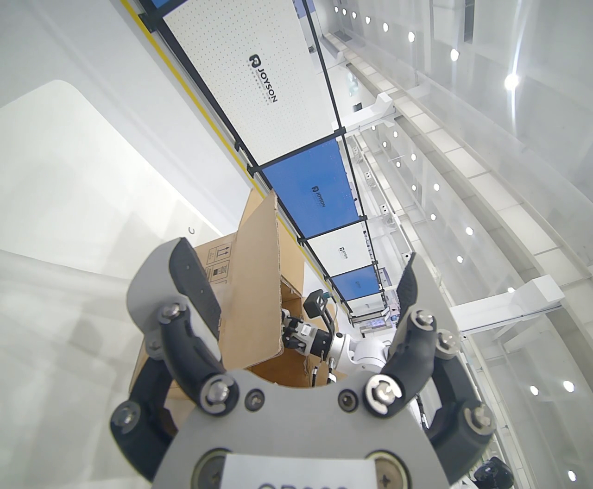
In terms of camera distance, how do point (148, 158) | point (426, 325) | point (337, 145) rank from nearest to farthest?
point (426, 325)
point (148, 158)
point (337, 145)

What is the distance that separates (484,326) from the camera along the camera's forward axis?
4470mm

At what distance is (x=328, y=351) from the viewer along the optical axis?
1.490ft

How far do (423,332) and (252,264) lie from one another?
9.65 inches

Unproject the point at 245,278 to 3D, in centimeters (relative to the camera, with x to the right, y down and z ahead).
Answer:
(-7.3, 4.5, 29.2)

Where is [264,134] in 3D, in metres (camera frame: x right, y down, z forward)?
(-0.396, -1.217, 2.394)

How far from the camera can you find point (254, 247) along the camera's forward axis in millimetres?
312

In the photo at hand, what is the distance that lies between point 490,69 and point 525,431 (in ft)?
28.089

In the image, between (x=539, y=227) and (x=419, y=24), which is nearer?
(x=539, y=227)

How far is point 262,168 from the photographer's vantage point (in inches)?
106.02

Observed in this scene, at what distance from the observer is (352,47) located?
24.721 feet

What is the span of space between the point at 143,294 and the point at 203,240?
507mm

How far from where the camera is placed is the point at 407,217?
7.270 meters

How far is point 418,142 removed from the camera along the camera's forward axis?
21.254ft

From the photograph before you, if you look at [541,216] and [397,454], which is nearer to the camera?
[397,454]

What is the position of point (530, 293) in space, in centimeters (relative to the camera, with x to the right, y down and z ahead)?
(467.1, 99.8, 418.4)

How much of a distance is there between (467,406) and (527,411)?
8608mm

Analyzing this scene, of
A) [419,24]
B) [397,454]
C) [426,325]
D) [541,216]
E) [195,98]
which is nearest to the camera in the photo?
[397,454]

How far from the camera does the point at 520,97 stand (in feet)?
12.467

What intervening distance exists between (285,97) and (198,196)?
4.407ft

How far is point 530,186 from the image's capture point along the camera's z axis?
429.9cm

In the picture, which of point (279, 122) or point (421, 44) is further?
point (421, 44)

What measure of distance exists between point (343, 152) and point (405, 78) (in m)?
5.837
